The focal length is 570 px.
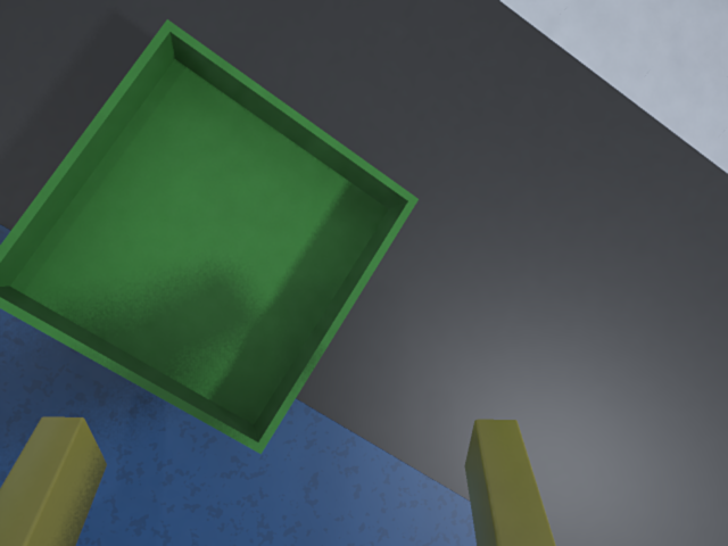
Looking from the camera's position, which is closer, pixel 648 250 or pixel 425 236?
pixel 425 236

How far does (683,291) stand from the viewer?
23.9cm

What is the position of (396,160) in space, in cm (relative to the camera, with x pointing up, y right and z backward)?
(4.1, 1.2, -20.8)

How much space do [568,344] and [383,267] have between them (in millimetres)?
81

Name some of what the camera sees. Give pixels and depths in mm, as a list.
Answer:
- tray (201, 240): 186 mm

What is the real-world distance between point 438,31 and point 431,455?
0.515ft

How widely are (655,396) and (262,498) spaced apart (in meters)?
0.162

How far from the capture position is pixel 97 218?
179 millimetres

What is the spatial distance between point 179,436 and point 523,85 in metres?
0.179

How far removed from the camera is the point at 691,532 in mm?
239

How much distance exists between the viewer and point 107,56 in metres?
0.184

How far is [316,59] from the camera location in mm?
201

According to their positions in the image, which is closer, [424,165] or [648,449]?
[424,165]

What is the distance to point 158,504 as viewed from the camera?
0.607 feet

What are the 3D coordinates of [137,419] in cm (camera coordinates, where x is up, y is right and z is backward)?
(-4.7, -7.3, -18.4)

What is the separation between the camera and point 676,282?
0.782ft

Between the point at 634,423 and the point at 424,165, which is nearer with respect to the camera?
the point at 424,165

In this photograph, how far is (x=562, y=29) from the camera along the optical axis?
1.199 meters
